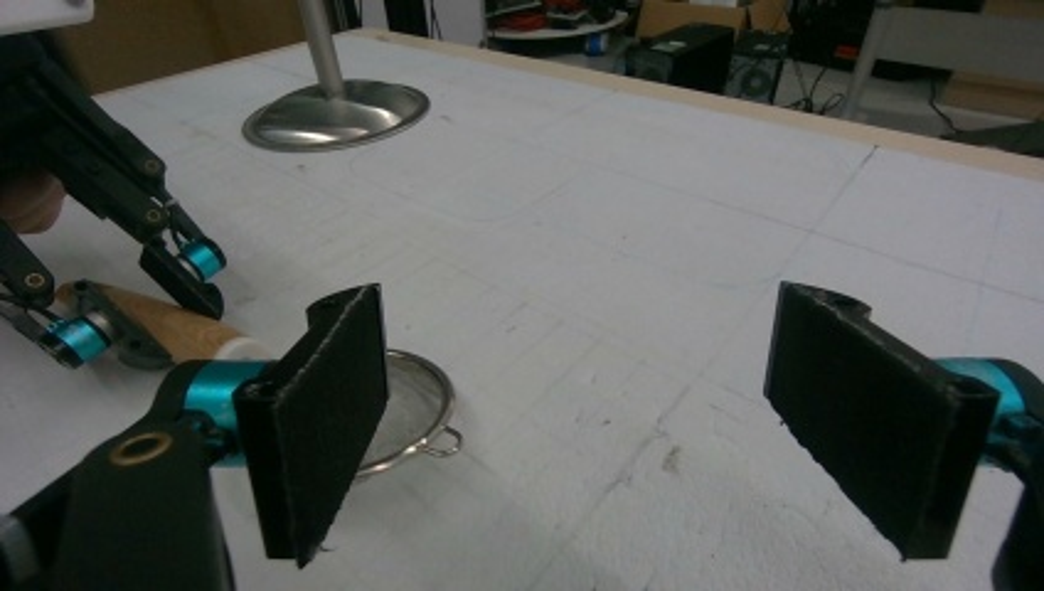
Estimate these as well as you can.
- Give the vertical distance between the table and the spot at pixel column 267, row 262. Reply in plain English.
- It's 0.0 in up.
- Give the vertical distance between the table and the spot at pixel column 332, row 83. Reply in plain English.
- It's 1.0 in up.
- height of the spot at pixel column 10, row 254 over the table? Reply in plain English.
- It's 2.3 in up.
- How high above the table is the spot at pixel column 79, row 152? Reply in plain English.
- Its height is 3.0 in.
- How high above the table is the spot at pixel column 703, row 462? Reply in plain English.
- Its height is 0.0 in.
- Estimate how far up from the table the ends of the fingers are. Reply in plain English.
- The drop is 3.0 in.
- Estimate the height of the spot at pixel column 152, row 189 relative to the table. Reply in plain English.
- It's 2.2 in up.
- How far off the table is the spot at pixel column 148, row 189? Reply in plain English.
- It's 2.3 in up.
